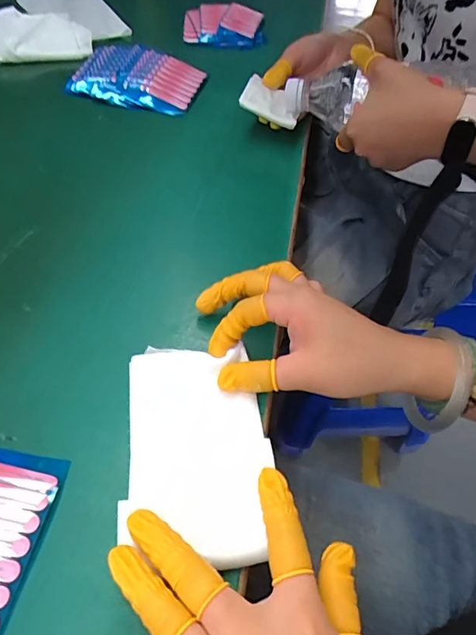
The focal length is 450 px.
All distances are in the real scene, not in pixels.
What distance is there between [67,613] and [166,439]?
0.103m

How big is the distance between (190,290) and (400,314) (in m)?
0.372

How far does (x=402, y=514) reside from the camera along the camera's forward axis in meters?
0.438

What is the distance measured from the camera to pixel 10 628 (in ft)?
0.723

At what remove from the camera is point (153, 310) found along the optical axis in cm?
35.1

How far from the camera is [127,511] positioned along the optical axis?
250 mm

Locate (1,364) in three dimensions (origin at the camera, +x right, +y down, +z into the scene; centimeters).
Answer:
(-16.7, 3.3, 31.8)

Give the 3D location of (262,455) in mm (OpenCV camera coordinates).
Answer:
(15, 84, 274)

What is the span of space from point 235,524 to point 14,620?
12.0cm

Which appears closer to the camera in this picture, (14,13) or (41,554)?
(41,554)

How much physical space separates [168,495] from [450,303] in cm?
62.2

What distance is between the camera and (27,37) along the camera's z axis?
598 millimetres

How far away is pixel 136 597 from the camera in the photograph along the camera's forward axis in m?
0.210

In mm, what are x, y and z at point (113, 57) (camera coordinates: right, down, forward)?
(-158, -327, 576)

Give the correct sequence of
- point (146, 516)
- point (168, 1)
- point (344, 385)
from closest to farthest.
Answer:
point (146, 516) < point (344, 385) < point (168, 1)

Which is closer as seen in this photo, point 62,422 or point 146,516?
point 146,516

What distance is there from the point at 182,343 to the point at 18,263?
163mm

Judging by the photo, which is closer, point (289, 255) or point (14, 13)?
point (289, 255)

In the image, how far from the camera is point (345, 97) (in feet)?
1.525

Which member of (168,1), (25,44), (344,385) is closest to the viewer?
(344,385)

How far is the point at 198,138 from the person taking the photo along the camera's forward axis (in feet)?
1.666

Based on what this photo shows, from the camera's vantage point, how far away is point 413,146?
1.373 feet

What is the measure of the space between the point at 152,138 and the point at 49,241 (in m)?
0.184
